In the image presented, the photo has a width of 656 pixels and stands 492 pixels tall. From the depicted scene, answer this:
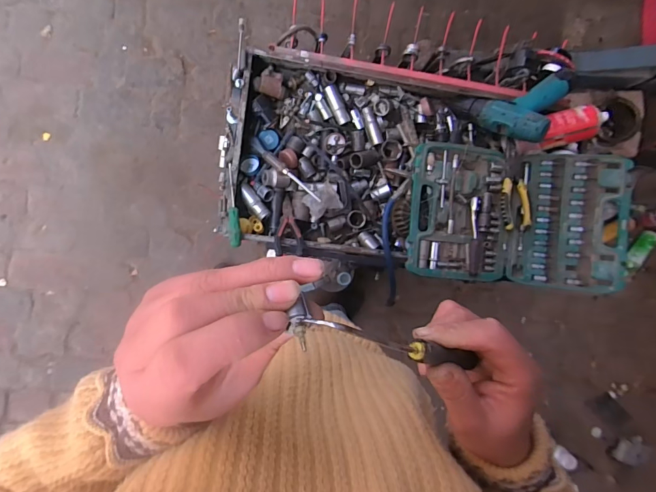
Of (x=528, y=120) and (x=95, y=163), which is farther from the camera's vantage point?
(x=95, y=163)

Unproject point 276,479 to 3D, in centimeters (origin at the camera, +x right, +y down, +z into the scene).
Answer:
(-3.0, 13.6, 22.6)

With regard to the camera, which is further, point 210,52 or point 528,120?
point 210,52

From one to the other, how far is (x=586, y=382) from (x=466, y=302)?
76.7 cm

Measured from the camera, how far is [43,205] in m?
1.309

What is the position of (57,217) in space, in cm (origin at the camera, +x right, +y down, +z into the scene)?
(-94.1, -9.9, 133.0)

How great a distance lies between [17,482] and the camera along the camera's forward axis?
0.849 ft

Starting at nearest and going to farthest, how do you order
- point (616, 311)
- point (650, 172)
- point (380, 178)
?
1. point (380, 178)
2. point (650, 172)
3. point (616, 311)

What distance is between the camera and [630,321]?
1.558 meters

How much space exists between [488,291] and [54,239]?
5.029 feet

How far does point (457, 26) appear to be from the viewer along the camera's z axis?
1420 mm

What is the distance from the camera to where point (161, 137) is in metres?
1.352

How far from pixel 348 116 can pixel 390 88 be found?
0.322ft

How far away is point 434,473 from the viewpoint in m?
0.253

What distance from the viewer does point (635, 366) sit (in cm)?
164.3

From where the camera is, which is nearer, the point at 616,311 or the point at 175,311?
the point at 175,311

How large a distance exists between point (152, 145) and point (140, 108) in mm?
127

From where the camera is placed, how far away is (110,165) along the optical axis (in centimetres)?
134.7

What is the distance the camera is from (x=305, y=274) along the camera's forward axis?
18.1cm

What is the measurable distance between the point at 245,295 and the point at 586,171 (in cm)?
72.9

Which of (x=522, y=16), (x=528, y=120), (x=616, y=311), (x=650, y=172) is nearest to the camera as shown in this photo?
(x=528, y=120)

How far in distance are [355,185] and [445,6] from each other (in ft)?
3.464

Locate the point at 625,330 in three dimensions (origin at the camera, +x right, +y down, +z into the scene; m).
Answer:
(1.171, 0.335, 1.570)
